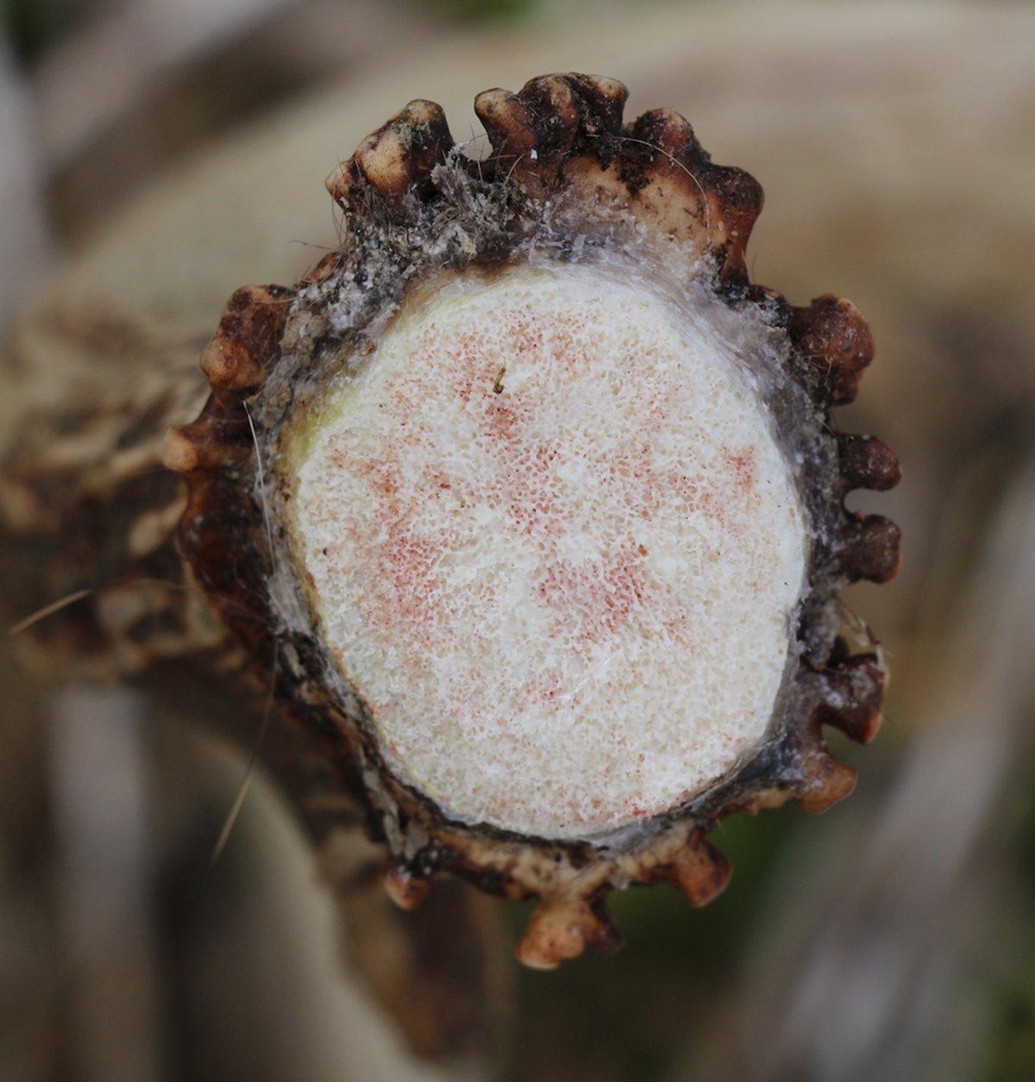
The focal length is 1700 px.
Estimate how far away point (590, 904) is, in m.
0.10
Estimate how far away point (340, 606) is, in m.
0.10
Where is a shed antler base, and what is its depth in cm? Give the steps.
Location: (543, 509)
Opposite edges: (479, 101), (615, 938)
Size in the image = √((615 − 479)² + (938 − 101)²) = 848 px
Real size ≈ 4.9 cm
Depth = focal length × real size ÷ size in the image = 1700 × 4.9 ÷ 848 = 9.8 cm
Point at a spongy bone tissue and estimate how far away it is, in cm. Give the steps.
Location: (552, 550)
Opposite edges: (492, 277), (613, 827)
Size in the image = √((613 − 492)² + (827 − 277)²) = 563 px
Real size ≈ 3.3 cm
Depth = focal length × real size ÷ size in the image = 1700 × 3.3 ÷ 563 = 10.0 cm
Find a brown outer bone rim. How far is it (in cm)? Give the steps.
Location: (240, 548)
Opposite edges: (479, 94), (610, 945)
Size in the image = √((610 − 479)² + (945 − 94)²) = 861 px
Real size ≈ 5.1 cm
Depth = focal length × real size ÷ size in the image = 1700 × 5.1 ÷ 861 = 10.1 cm
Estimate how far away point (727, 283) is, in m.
0.10
